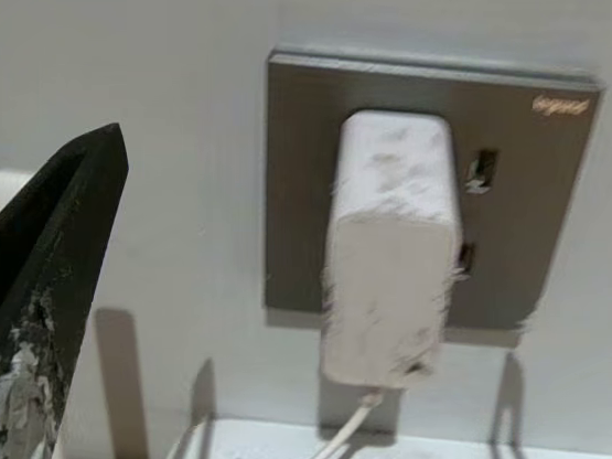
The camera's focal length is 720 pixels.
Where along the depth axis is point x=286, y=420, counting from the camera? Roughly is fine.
About 0.29m
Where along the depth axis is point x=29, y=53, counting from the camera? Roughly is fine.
About 0.21m
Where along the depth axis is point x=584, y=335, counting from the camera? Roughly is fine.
About 0.25m
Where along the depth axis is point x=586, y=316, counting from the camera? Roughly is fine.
About 0.25m
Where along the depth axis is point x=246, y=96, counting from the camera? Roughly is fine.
About 0.21m
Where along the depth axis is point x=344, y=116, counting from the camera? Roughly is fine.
About 0.20m
